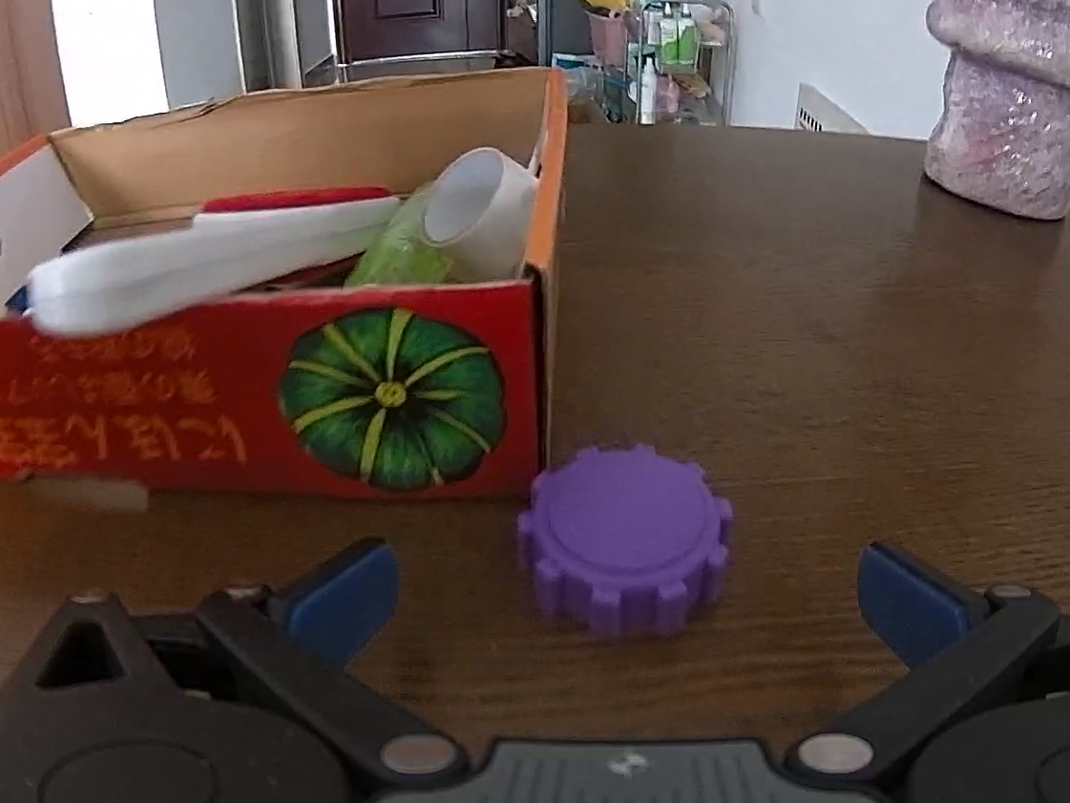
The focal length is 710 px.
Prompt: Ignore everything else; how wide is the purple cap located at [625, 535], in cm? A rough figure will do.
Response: approx. 5cm

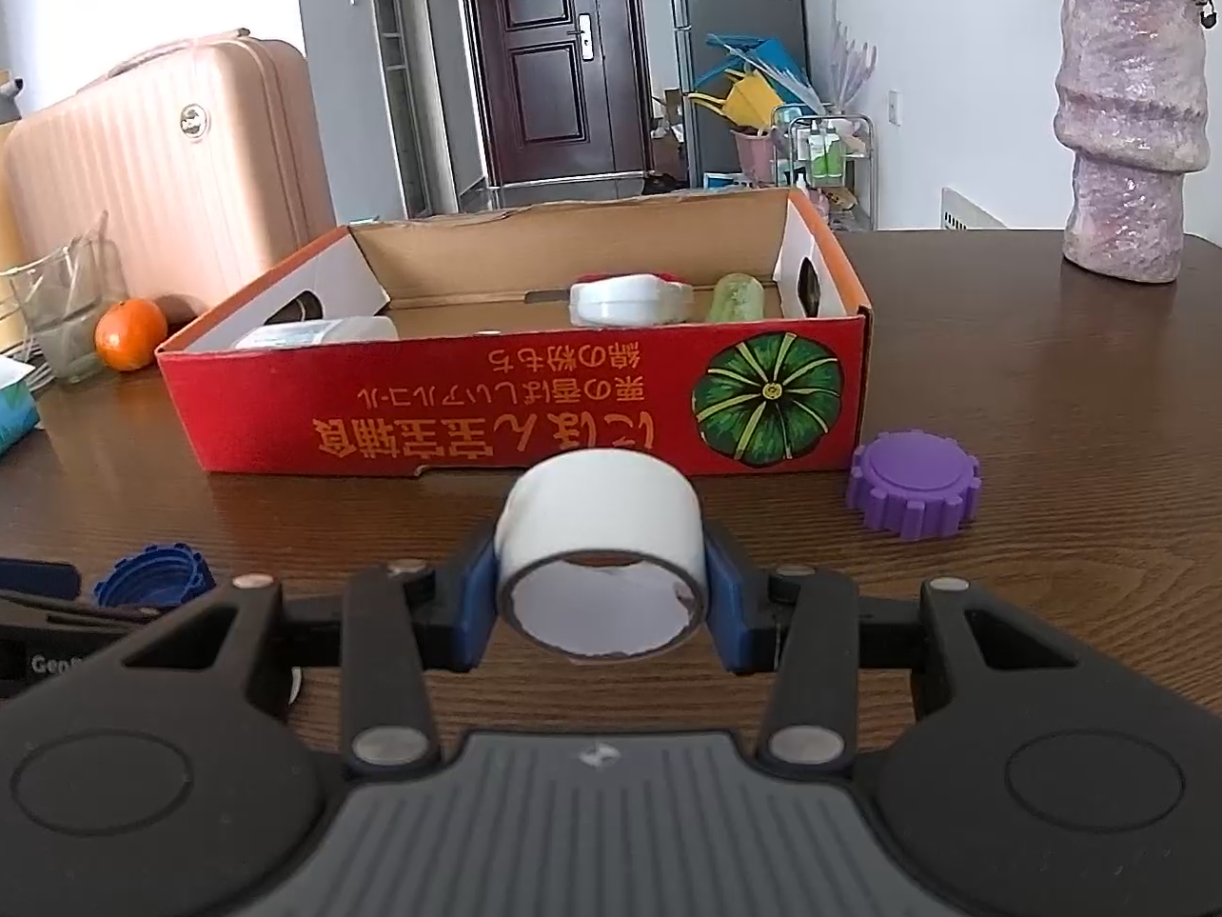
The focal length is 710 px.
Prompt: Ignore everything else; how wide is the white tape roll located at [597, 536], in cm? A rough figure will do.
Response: approx. 4cm

